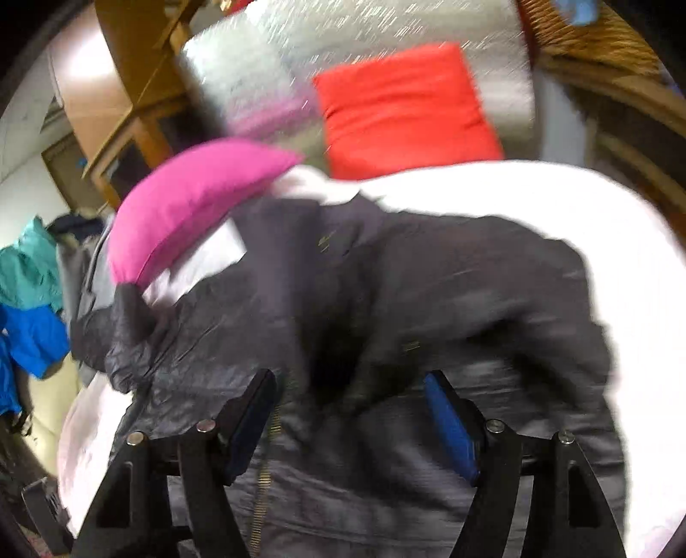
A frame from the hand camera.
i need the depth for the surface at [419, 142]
0.464 meters
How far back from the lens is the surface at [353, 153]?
0.510 meters
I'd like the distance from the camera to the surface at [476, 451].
0.061 meters
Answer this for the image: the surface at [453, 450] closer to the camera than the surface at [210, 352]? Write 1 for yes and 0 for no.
1
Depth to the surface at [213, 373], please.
0.240 meters
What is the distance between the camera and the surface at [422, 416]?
0.151 meters
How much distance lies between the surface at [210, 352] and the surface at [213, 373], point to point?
0.031 meters
